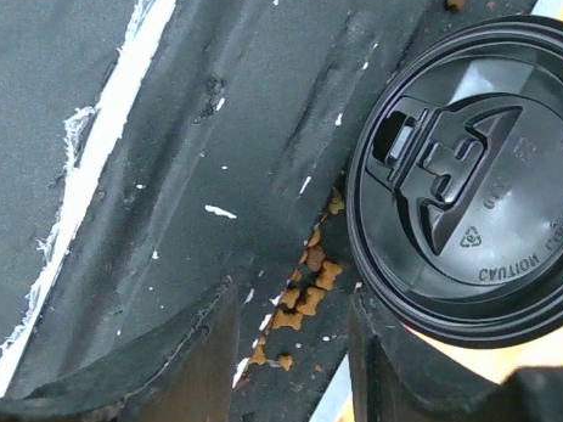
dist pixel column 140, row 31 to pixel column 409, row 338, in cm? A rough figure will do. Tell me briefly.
approx 10 cm
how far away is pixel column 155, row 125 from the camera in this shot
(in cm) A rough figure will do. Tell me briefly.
About 14 cm.
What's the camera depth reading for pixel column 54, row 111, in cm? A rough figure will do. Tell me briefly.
13 cm.
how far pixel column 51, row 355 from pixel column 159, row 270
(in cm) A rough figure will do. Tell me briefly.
It comes to 4 cm.
